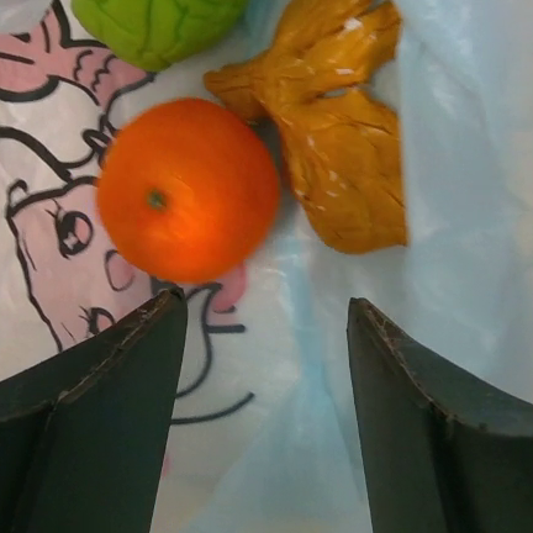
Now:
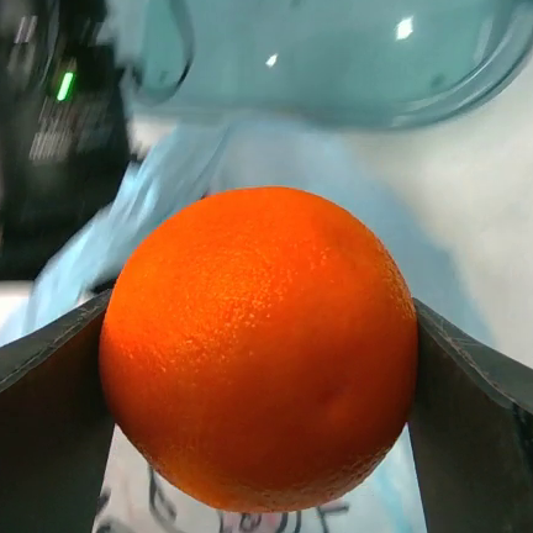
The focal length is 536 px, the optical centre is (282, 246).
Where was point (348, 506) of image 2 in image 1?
[245, 327]
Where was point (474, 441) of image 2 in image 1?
on the gripper
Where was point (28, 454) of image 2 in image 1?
on the gripper
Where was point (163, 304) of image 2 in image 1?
moved
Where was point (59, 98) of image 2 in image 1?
out of view
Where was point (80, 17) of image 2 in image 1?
moved
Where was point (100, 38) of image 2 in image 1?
moved
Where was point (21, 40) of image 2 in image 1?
out of view
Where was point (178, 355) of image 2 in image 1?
moved
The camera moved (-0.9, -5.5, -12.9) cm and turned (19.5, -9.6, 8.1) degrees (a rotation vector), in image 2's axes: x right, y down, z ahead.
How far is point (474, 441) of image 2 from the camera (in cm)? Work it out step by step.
Match in image 1: it moves with the camera, so can't triangulate
Estimated depth ≈ 8.7 cm
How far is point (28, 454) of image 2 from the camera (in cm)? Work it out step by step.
Match in image 1: it moves with the camera, so can't triangulate
Estimated depth ≈ 8.8 cm
